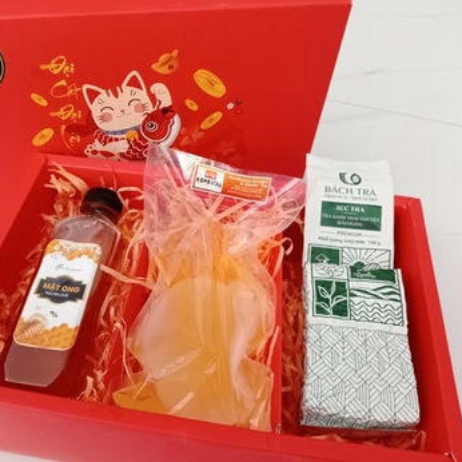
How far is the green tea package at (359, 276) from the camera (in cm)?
37.3
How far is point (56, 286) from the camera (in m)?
0.37
